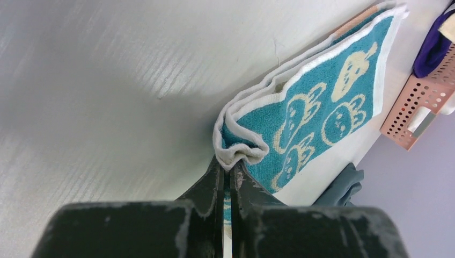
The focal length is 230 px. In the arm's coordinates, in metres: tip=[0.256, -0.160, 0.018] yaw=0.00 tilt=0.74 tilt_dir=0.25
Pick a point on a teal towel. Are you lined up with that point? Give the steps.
Teal towel: pixel (322, 102)
Spot straight below the gripper: (216, 148)
Offset right in the picture ≈ 0.102 m
Offset up in the picture ≈ 0.000 m
Picture right, in the arm's axes = (cos(yaw), sin(yaw)) = (cos(0.00), sin(0.00)) = (1.000, 0.000)
Picture up, in the arm's axes = (-sin(yaw), cos(yaw)) = (0.000, 1.000)
Move = offset right × picture right + offset up × picture up = 0.102 × (1.000, 0.000) + 0.000 × (0.000, 1.000) = (0.102, 0.000) m
Goal = tip + move = (0.256, -0.160) + (0.102, 0.000) = (0.358, -0.160) m
Length of the move = √(0.102² + 0.000²) = 0.102 m
Lined up (within 0.02 m)? 0.102 ≥ 0.02, so no
